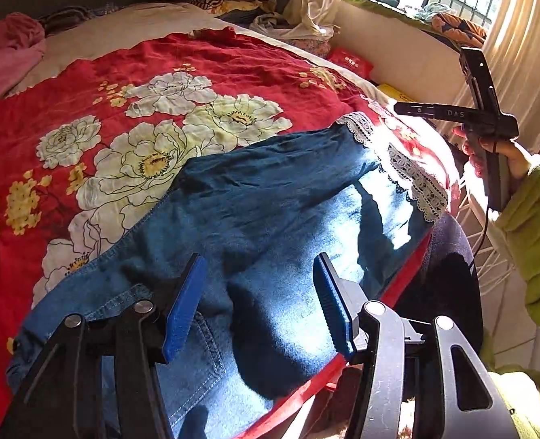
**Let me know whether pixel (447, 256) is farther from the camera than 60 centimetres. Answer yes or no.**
No

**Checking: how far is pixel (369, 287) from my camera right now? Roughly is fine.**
About 23 centimetres

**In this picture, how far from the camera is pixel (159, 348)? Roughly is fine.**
About 6 centimetres

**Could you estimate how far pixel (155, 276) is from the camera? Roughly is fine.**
About 18 centimetres

